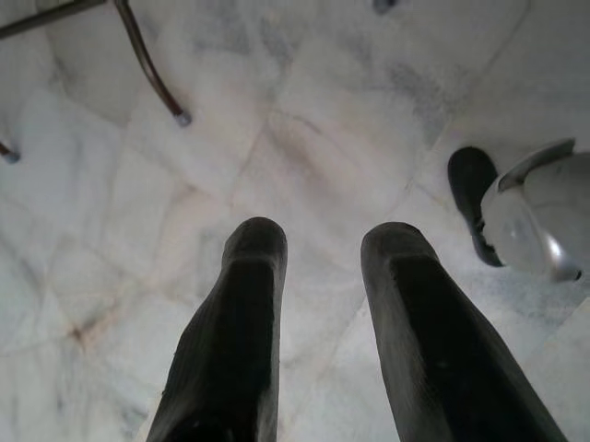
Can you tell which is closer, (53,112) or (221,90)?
(221,90)

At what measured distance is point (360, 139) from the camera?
1.989 feet

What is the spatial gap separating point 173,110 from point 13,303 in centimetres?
65.3

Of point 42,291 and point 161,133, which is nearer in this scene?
point 161,133

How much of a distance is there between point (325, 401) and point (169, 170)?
51.8 cm

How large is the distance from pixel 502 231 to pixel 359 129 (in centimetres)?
35.5

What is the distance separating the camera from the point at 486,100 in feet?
1.813

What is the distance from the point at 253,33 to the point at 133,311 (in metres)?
0.596

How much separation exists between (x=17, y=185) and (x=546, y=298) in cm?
107.9

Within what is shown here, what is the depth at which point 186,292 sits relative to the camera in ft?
2.415

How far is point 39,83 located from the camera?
818 millimetres

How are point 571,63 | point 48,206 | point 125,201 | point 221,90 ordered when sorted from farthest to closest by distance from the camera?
1. point 48,206
2. point 125,201
3. point 221,90
4. point 571,63

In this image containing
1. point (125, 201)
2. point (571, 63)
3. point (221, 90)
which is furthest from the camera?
point (125, 201)

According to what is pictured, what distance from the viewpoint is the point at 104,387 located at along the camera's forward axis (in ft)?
2.755

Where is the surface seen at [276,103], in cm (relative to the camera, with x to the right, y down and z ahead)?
(-3.7, -19.8, 63.5)

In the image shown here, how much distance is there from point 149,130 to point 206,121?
12.4cm

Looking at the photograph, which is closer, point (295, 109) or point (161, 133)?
point (295, 109)

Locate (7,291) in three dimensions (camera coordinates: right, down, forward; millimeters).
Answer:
(-694, 171, 893)

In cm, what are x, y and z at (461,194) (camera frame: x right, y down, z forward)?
(24.2, -3.8, 55.3)

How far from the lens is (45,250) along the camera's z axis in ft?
2.767

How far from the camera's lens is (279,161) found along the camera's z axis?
0.646 meters

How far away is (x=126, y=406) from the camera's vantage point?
829mm

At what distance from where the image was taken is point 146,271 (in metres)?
0.760
